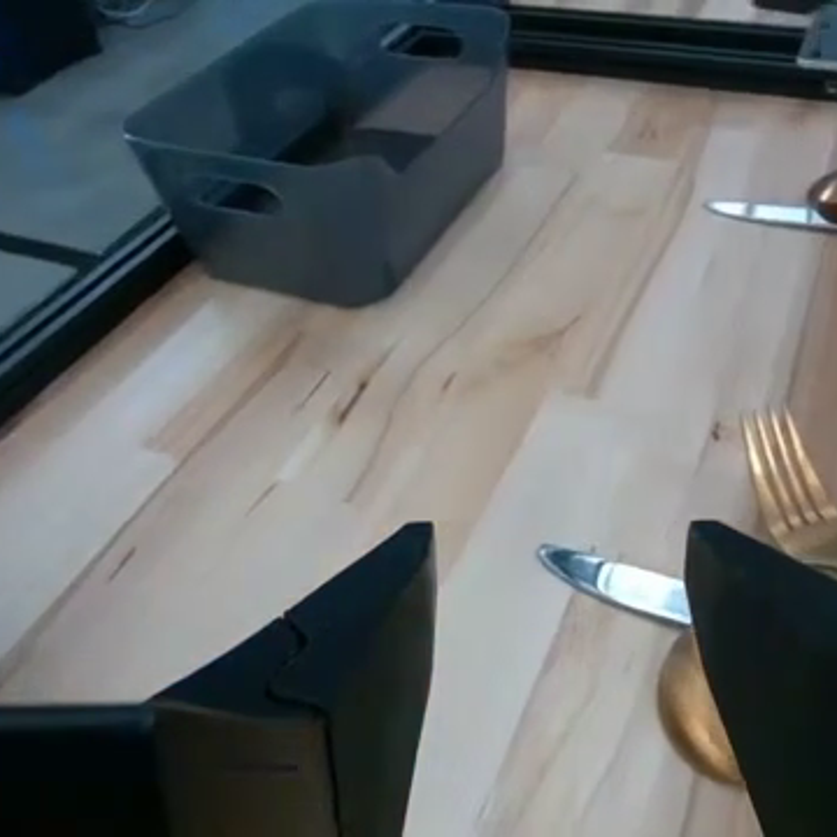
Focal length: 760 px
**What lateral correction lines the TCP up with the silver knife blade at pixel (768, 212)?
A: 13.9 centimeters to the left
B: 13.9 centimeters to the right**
B

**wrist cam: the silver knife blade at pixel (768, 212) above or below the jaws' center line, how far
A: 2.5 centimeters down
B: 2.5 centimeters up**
B

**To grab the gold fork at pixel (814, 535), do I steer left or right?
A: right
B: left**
A

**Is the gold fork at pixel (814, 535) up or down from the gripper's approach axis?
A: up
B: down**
B

